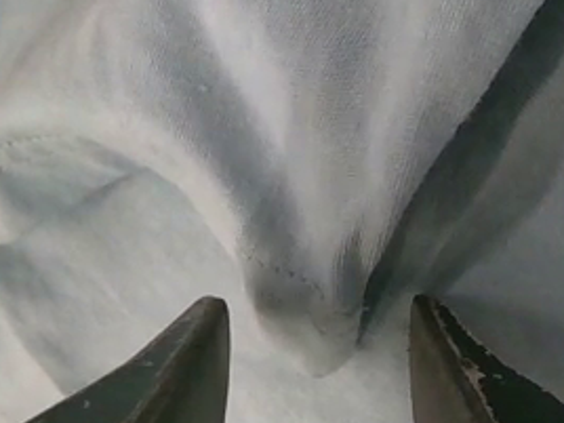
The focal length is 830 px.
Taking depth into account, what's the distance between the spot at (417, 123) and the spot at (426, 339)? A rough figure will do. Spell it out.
Thirty-four millimetres.

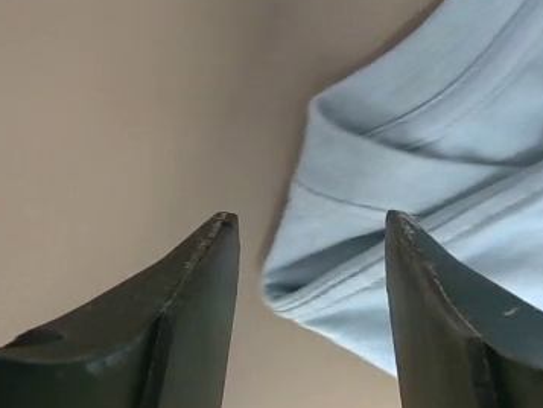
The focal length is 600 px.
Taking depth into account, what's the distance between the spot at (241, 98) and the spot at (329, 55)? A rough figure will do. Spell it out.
Twenty-nine millimetres.

